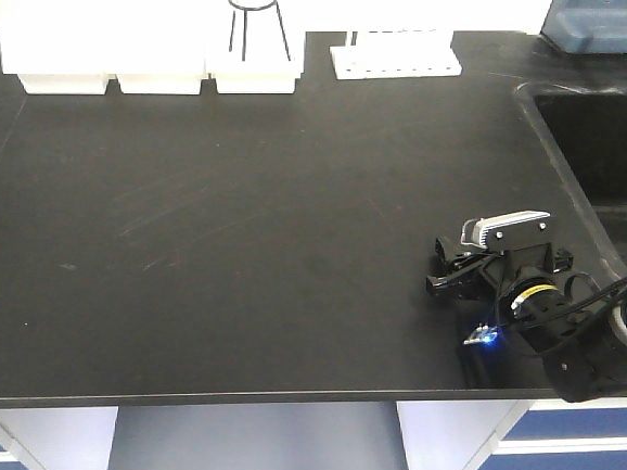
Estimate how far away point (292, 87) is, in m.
0.894
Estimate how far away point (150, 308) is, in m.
0.621
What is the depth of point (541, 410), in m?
0.663
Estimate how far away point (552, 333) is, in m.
0.485
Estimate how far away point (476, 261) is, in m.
0.593
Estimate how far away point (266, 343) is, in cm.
59.4
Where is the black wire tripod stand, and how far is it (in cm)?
(244, 22), 100.1 cm
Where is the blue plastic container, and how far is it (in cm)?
(575, 26), 96.5 cm
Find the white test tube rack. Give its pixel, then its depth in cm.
(419, 52), 94.3 cm
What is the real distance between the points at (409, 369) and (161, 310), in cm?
28.7
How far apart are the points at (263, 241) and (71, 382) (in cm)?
28.3
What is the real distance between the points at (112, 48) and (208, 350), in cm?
54.9
